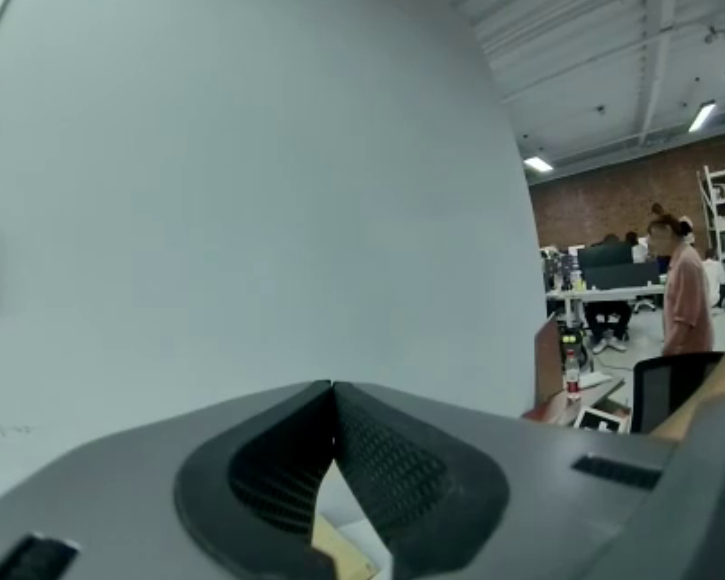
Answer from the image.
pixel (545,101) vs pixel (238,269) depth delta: 206.1 cm
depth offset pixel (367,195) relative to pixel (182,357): 23.2 cm
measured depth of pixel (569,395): 117.9 cm
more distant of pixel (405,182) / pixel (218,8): pixel (405,182)
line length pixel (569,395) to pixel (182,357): 159.0 cm
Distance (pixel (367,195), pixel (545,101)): 346.3 cm
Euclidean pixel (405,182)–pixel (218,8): 57.8 cm
